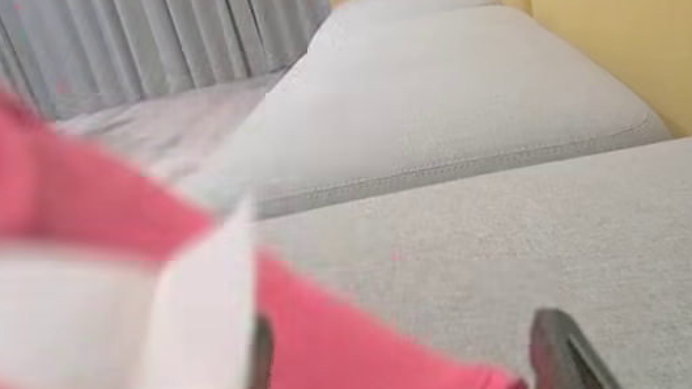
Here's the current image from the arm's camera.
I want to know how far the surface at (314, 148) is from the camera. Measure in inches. That's 28.9 in.
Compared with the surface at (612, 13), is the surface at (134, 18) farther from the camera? Yep.
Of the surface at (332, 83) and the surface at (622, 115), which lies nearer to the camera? The surface at (622, 115), it seems.
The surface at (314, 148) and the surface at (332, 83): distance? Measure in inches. Looks like 11.5 in.
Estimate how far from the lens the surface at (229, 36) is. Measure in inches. Approximately 150.4 in.
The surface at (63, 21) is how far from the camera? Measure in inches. Its depth is about 152.6 in.
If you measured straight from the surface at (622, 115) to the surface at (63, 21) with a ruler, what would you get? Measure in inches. Around 150.4 in, point to point.
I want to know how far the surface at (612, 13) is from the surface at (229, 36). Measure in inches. Around 123.2 in, point to point.
